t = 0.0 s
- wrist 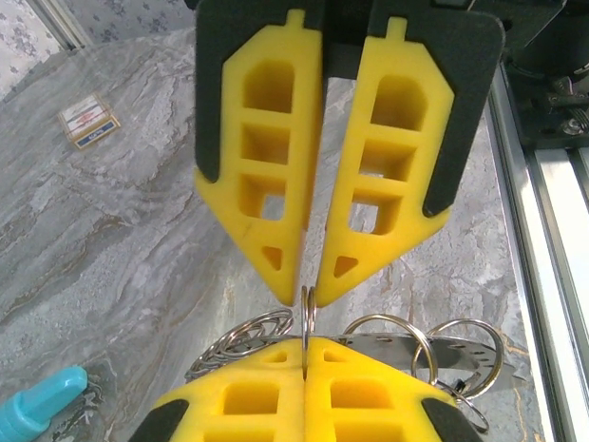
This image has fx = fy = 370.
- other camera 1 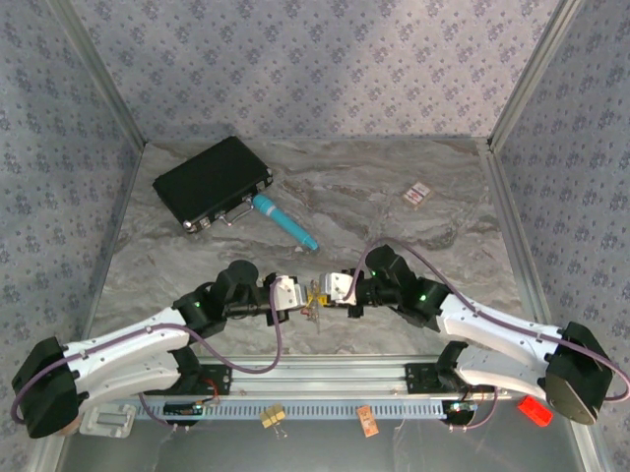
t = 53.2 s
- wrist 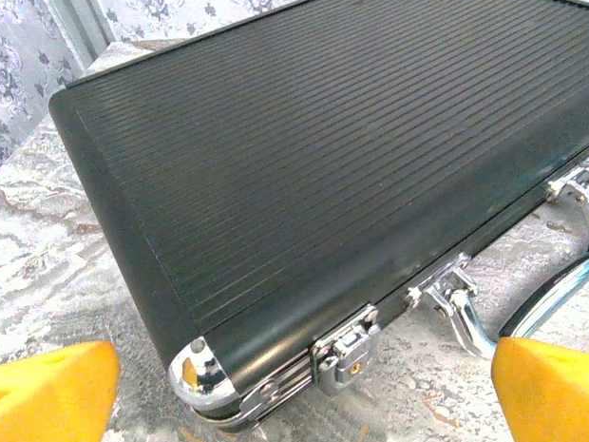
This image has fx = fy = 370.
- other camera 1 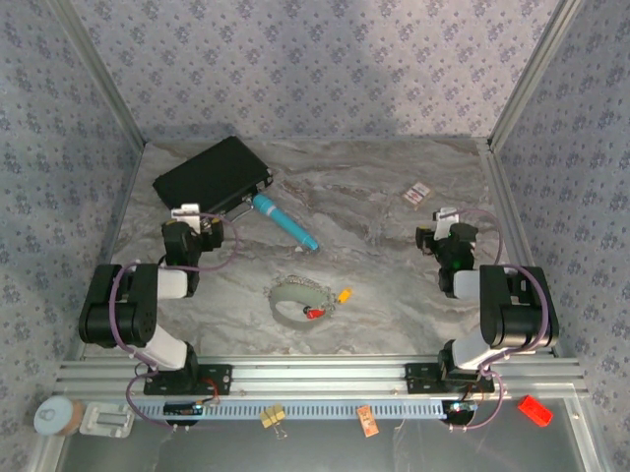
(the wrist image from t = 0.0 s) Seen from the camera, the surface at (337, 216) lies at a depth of 8.2 cm.
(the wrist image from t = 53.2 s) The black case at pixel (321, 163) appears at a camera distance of 15.1 cm.
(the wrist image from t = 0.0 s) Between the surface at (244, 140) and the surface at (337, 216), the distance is 2.6 cm.
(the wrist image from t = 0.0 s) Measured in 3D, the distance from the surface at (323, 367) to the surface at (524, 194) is 26.3 cm.
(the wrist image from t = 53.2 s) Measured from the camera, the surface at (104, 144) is 17.1 cm away.
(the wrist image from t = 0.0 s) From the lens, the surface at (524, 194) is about 27.3 cm away.
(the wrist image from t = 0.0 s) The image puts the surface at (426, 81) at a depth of 7.4 cm.
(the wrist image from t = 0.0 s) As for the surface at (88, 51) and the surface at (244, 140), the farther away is the surface at (88, 51).
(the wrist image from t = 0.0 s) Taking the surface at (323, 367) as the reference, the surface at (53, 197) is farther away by 34.4 cm.
